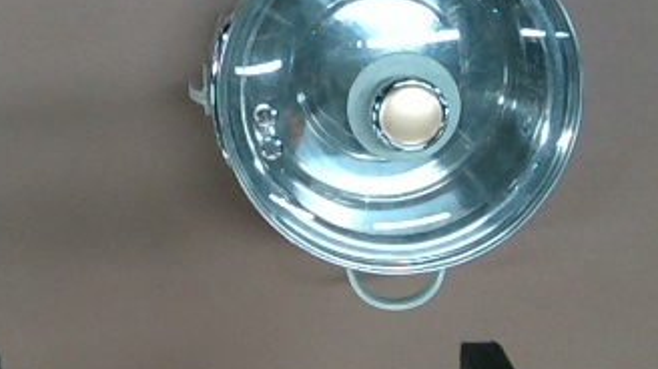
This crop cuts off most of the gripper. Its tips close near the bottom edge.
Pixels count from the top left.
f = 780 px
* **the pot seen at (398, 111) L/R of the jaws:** right
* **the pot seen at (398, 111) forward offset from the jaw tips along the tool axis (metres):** 0.30
